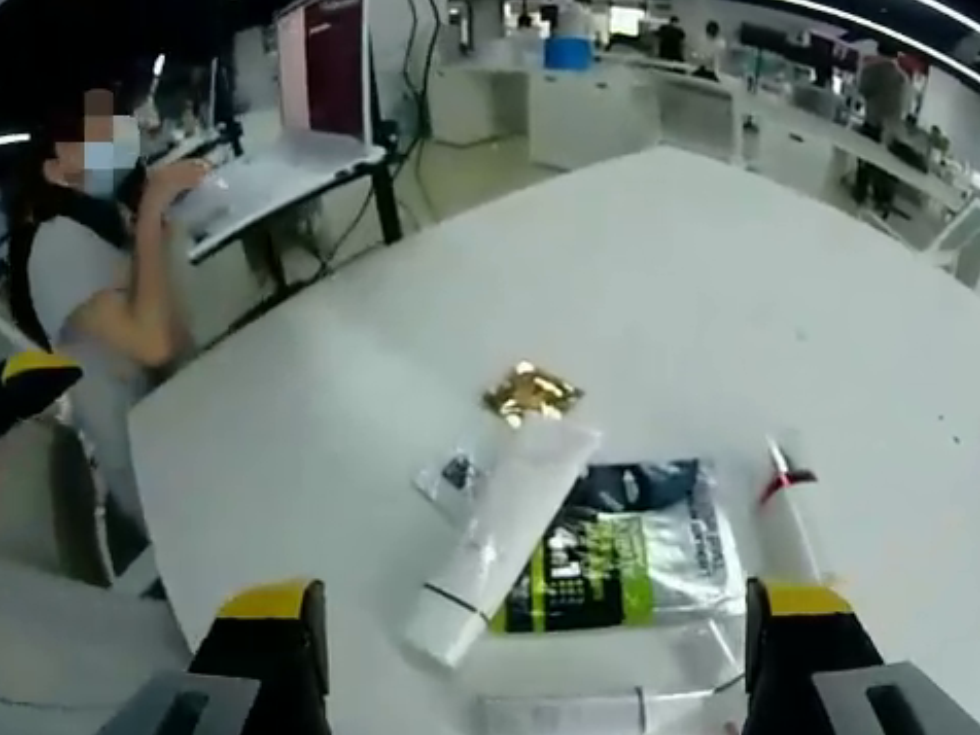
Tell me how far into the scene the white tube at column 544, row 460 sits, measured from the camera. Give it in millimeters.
Approximately 294 mm.
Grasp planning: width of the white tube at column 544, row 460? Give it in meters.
Looks like 0.04 m.
